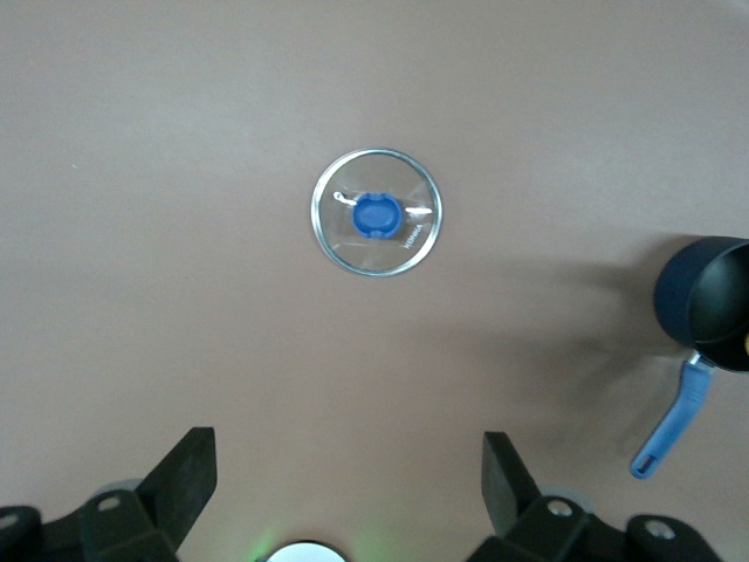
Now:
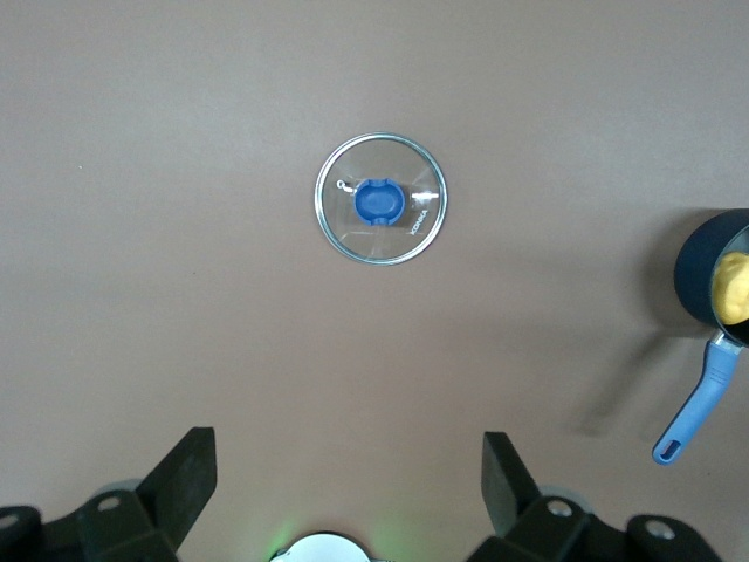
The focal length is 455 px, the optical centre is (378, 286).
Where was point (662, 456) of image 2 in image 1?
[639, 470]
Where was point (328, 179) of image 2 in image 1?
[326, 190]
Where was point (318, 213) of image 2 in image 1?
[315, 223]
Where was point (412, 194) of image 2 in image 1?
[407, 209]
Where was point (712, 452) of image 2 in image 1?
[684, 467]
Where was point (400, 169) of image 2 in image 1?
[397, 183]
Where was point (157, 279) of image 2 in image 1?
[148, 282]
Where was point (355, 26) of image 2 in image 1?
[358, 43]
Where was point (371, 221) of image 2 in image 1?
[368, 234]
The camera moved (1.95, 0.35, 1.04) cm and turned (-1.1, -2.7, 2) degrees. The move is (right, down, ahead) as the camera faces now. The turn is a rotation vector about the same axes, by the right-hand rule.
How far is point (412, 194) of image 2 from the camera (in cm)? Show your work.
In image 1: (407, 209)
Lens distortion: small
Without the rotation = (407, 209) rotated by (1.1, 2.7, -2) degrees = (426, 198)
Parallax in x = 426 - 412 = 14 px
Pixels from centre = 426 - 378 = 48 px
Depth = (focal length × move right - pixels from centre × move ahead) / parallax = (455 × 1.95 - 48 × 1.04) / 14 = (887.25 - 49.92) / 14 = 837.33 / 14 = 59.8 cm
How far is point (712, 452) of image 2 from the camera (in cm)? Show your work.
In image 1: (684, 467)
Lens distortion: small
Without the rotation = (684, 467) rotated by (1.1, 2.7, -2) degrees = (720, 452)
Parallax in x = 720 - 712 = 8 px, too small to triangulate
Depth by eye ≈ 65.4 cm
